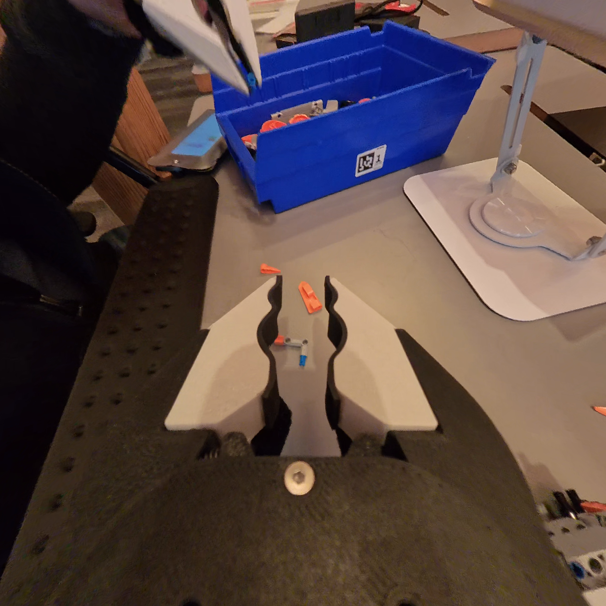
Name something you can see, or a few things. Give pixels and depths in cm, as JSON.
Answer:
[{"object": "black perforated mat", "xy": [131, 328], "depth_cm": 23.7}, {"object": "blue pin", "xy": [251, 78], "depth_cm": 16.4}]

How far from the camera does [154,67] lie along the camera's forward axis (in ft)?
9.758

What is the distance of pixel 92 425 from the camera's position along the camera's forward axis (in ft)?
0.638

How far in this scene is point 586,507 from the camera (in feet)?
0.474

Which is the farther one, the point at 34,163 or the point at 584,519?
the point at 34,163

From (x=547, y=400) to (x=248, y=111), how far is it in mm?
498

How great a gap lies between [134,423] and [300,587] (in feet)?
0.163

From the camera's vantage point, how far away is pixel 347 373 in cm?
7.6

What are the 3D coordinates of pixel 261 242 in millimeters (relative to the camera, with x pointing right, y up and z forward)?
(-51, 73, 309)

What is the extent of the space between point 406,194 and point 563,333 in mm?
218

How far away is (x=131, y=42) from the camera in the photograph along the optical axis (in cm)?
23.4

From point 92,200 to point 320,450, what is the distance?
2.219 metres

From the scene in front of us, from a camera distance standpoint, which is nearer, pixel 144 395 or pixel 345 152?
pixel 144 395

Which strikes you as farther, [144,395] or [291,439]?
[291,439]

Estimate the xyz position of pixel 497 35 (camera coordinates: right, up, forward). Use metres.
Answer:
(0.394, 0.542, 0.515)

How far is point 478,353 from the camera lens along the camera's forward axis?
0.217 meters

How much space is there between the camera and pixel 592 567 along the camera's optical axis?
3.94 inches

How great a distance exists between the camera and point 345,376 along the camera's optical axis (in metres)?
0.075
